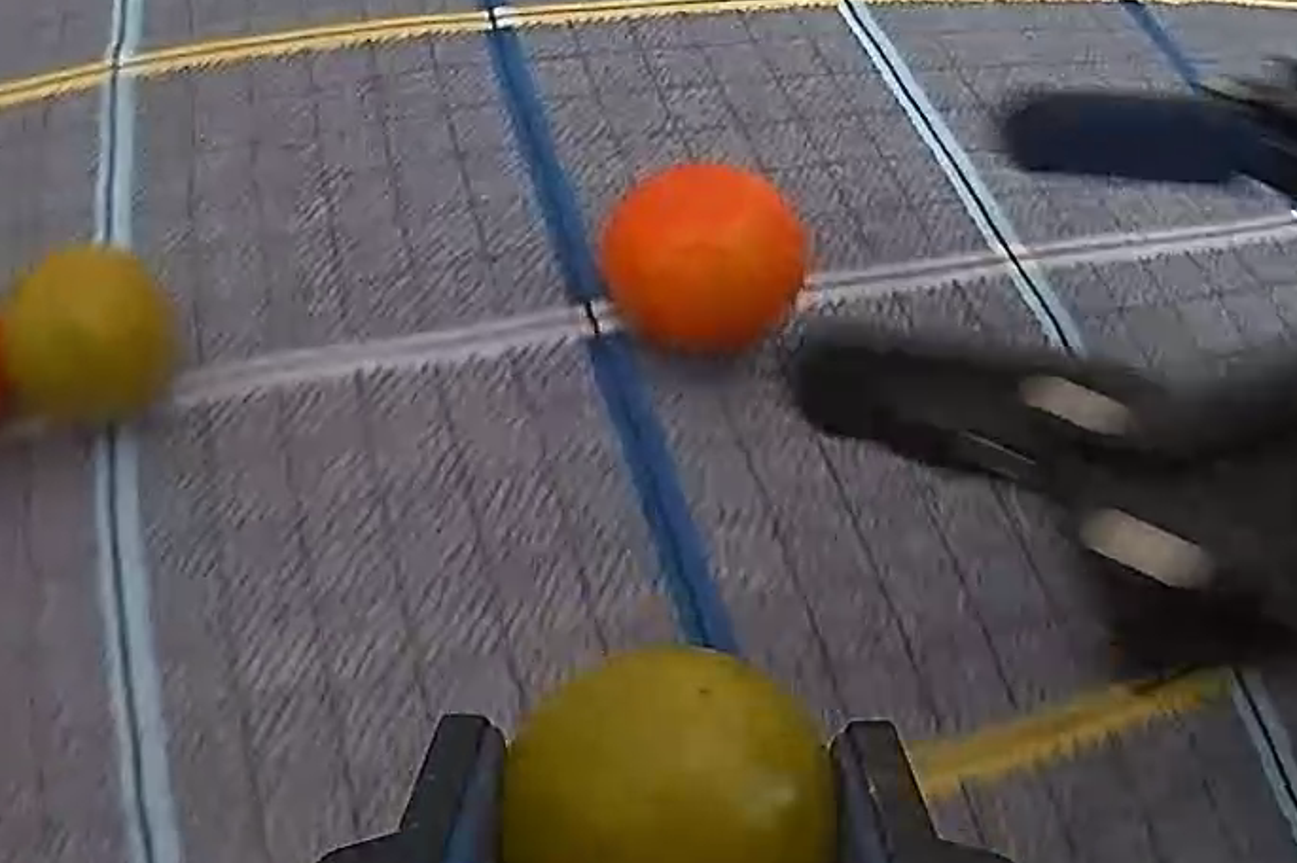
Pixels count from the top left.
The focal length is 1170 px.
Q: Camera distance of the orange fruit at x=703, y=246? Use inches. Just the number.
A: 9
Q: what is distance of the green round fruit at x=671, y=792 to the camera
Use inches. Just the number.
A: 4
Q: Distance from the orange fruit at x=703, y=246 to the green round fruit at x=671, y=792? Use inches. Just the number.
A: 5
